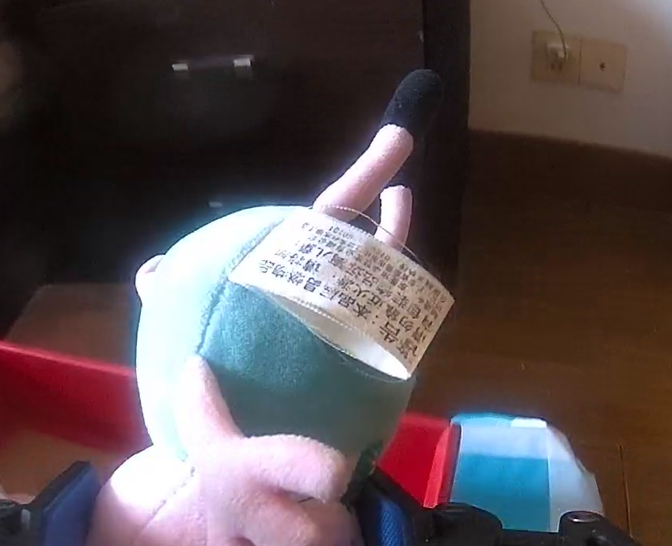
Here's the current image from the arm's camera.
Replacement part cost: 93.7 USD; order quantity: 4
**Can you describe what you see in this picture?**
A pink and teal plush toy with a white printed label is held up between the gripper's jaws, with a red container, a wooden floor and dark furniture behind it.

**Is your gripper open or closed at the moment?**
Partly open, around a plush toy.

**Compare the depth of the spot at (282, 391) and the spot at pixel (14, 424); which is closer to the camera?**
Between the spot at (282, 391) and the spot at pixel (14, 424), the one closer to the camera is the spot at (282, 391).

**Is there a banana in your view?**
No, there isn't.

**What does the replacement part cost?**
The replacement part costs 93.7 USD.

